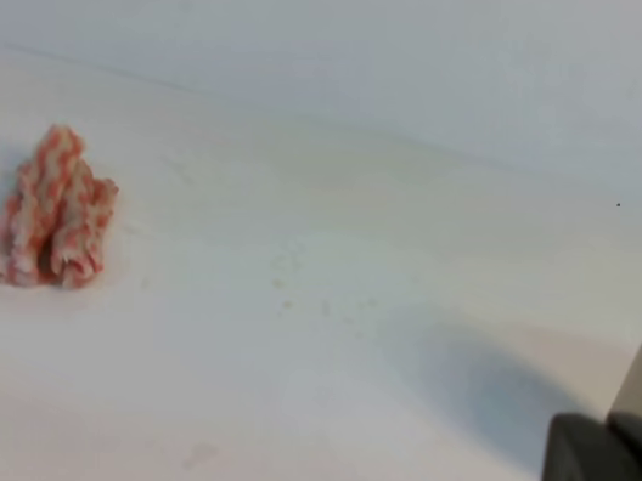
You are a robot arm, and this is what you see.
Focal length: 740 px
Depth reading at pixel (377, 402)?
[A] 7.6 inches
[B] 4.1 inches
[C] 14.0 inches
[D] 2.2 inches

C

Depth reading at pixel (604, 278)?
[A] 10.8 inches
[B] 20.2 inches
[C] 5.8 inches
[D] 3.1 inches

B

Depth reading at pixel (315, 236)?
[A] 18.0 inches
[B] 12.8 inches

A

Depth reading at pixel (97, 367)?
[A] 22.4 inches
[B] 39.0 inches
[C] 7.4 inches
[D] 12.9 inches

D

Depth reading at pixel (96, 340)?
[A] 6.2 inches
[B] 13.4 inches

B

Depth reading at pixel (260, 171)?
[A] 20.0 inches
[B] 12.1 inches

A

